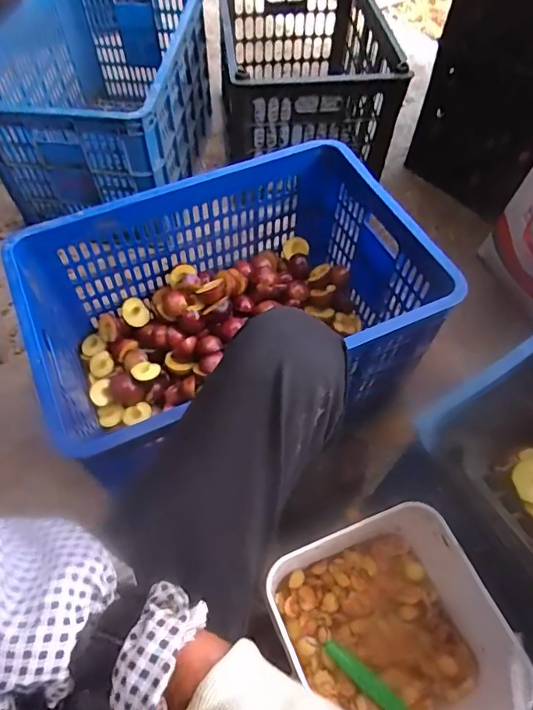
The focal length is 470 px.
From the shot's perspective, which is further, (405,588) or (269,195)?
(269,195)

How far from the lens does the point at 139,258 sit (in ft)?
2.596

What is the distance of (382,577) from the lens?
1.994 feet

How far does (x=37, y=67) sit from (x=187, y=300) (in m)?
0.616

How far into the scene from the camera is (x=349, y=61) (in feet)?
4.120

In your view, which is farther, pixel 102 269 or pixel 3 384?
pixel 3 384

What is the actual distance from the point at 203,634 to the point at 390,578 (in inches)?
16.54

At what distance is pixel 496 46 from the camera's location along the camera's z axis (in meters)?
0.917

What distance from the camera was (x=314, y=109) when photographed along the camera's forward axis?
0.965 m

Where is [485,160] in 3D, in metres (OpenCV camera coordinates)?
(0.483, -0.427, 1.091)

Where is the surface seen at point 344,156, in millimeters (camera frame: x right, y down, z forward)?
(123, -312, 771)

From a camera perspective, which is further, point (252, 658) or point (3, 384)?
point (3, 384)

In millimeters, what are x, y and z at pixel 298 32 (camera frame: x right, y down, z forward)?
(79, -827, 1268)

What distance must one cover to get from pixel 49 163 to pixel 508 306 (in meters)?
1.014

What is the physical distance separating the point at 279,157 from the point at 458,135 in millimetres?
559

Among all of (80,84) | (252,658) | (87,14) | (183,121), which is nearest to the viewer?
(252,658)

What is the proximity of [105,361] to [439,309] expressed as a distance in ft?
1.860

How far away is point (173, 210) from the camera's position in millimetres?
742

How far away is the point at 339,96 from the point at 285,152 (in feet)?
0.941

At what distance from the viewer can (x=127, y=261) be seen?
2.579 ft

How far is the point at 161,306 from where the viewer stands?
0.822 meters

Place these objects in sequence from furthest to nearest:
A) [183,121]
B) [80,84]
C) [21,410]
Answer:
[80,84] → [183,121] → [21,410]

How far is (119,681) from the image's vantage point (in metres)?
0.227
